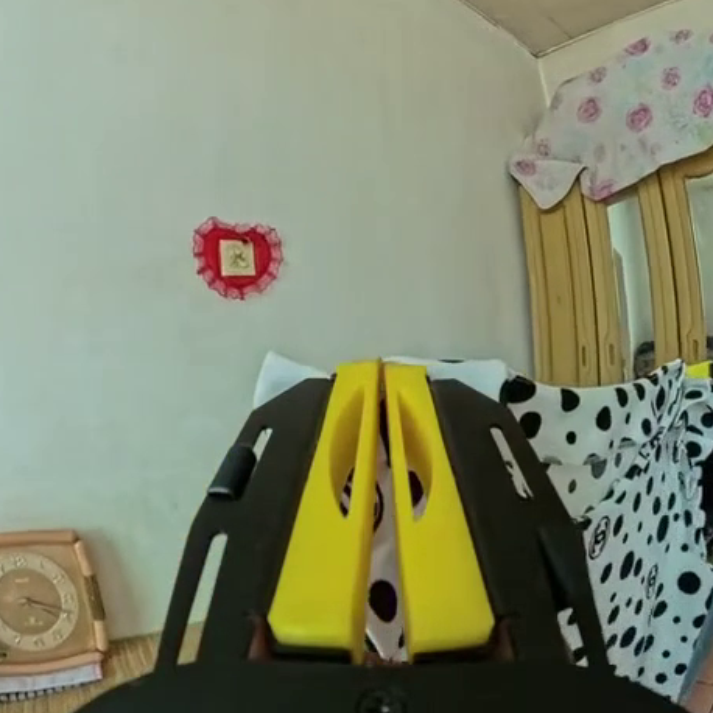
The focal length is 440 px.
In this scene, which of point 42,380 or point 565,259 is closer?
point 42,380

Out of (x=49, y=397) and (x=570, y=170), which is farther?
(x=570, y=170)

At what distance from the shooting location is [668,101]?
1.386 metres

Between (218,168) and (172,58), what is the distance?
0.423 meters

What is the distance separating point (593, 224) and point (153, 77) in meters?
1.900

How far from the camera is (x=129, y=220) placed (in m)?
1.096

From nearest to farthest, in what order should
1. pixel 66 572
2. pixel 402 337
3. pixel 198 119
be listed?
pixel 66 572 < pixel 198 119 < pixel 402 337

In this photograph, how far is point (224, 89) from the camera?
126.7 centimetres

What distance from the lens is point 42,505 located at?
88.3cm

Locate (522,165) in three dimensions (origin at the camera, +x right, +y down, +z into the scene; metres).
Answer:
(0.834, -0.988, 2.039)

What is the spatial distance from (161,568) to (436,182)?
1.768 m

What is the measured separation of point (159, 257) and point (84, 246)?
210mm

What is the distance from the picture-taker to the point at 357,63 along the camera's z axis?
157.8 centimetres

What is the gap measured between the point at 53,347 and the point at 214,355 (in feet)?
1.449

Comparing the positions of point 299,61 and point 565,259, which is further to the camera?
point 565,259

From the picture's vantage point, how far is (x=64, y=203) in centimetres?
99.0

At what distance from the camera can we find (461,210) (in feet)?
6.245

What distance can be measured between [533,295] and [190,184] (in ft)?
5.685

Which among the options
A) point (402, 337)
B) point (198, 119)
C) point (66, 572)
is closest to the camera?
point (66, 572)

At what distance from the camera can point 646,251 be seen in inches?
66.95

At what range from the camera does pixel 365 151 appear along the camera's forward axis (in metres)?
1.593

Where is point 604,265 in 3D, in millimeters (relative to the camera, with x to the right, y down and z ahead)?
(1157, -441, 1837)

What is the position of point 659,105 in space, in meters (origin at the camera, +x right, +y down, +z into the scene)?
(1.270, -1.102, 1.426)
